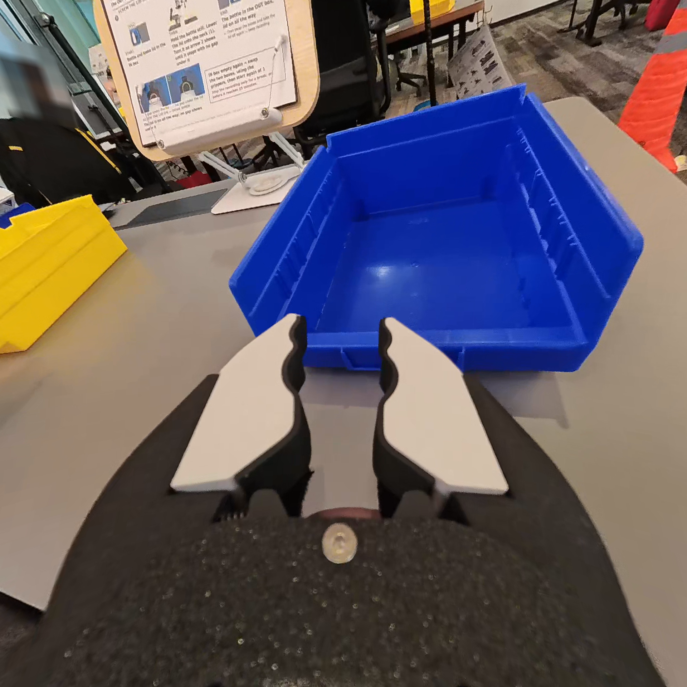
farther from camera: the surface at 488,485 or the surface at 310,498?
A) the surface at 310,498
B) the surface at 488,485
A) the surface at 310,498
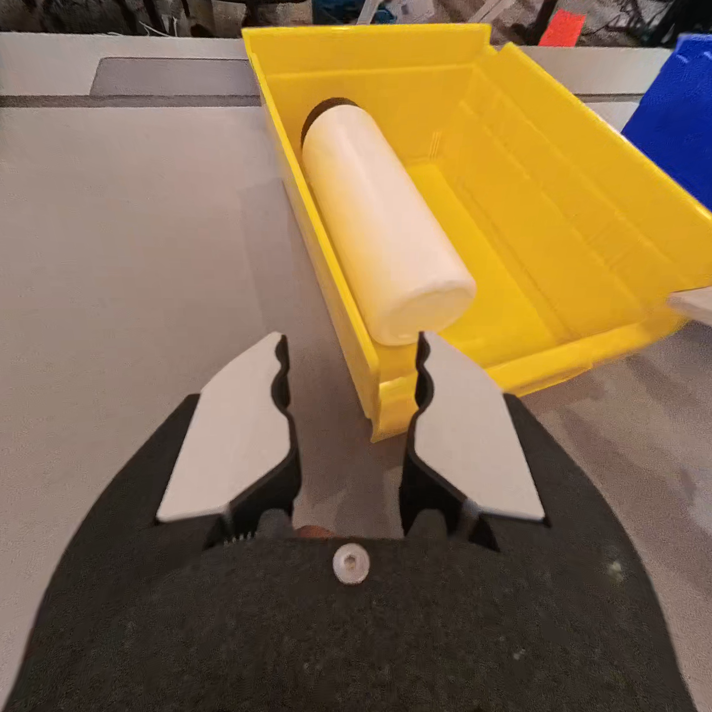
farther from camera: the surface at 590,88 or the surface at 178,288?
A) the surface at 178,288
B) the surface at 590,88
B) the surface at 590,88
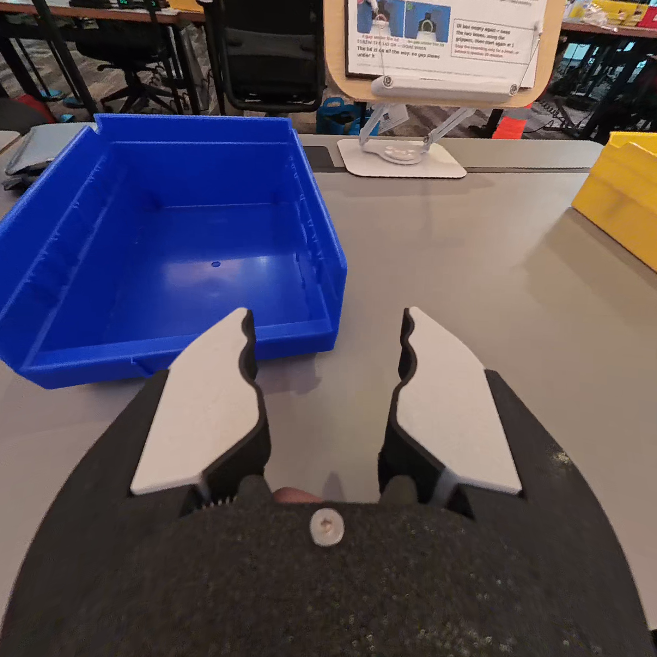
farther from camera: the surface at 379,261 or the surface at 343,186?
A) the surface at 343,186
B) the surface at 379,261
A) the surface at 343,186
